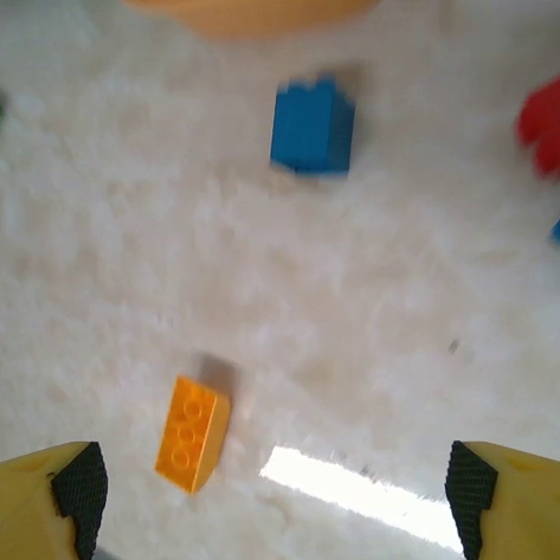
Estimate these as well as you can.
Q: Is the lone orange brick at pixel (193, 432)'s width bigger than 21 millimetres? Return a boolean.
A: true
Q: Camera distance of the lone orange brick at pixel (193, 432) in millimetres? Use a full sentence.
A: The photo places the lone orange brick at pixel (193, 432) at a depth of 273 millimetres.
